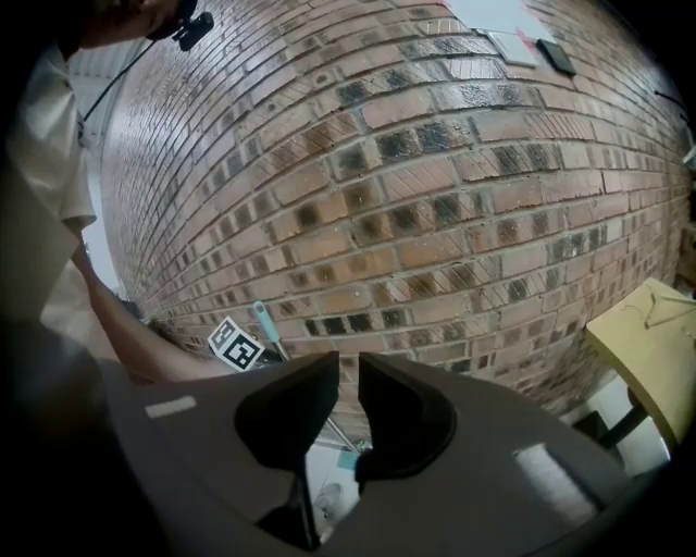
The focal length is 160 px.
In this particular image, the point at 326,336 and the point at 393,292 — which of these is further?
the point at 326,336

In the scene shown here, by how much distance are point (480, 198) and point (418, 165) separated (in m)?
0.114

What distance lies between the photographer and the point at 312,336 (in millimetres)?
392

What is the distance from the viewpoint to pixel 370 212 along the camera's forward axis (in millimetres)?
263

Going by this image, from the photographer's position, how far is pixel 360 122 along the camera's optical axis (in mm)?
212

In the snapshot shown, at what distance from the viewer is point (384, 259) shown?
0.284 meters

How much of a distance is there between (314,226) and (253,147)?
8.71 inches

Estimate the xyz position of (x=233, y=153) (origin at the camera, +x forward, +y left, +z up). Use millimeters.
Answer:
(276, 259, 268)

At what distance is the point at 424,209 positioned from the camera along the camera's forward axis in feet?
0.787

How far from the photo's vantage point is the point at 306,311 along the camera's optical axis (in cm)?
36.9

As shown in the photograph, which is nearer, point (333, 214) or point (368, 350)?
point (333, 214)

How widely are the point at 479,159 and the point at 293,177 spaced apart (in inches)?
12.58

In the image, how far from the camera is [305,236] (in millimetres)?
305

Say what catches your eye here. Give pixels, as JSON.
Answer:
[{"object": "shaft", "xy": [337, 431]}, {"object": "mop grip", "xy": [264, 320]}]

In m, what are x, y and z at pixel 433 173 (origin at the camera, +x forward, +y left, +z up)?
(0.217, -0.132, 0.155)

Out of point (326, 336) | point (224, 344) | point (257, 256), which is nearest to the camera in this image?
point (224, 344)

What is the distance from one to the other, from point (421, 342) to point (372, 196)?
1.012 feet

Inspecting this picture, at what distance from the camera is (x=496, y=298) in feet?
0.830
